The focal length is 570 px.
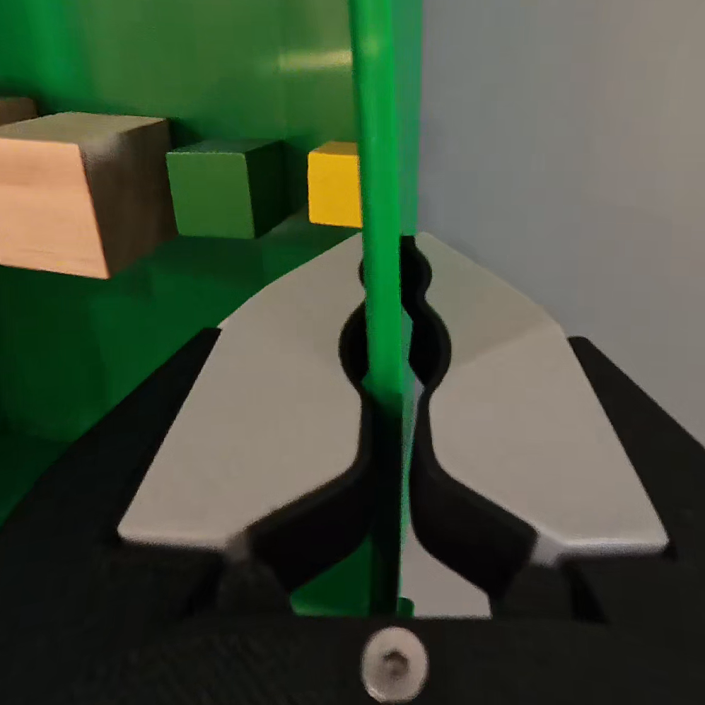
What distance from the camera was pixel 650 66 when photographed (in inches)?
5.43

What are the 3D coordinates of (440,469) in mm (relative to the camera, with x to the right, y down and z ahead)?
(12, 14, 75)

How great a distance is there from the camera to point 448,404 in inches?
3.30

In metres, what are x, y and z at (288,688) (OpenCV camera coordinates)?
(-0.005, 0.028, 0.054)

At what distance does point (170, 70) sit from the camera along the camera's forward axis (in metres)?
0.17

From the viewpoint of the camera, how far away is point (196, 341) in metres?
0.10

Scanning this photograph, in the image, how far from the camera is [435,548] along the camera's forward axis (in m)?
0.08

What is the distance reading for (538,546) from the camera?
2.66 inches

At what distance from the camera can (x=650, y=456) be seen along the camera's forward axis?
2.96 inches

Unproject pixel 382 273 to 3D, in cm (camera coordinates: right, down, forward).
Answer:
(0.5, -1.3, 8.4)

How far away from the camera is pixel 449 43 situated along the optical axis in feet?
0.49

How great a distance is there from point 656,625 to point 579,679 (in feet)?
0.04

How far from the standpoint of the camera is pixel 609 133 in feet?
0.49
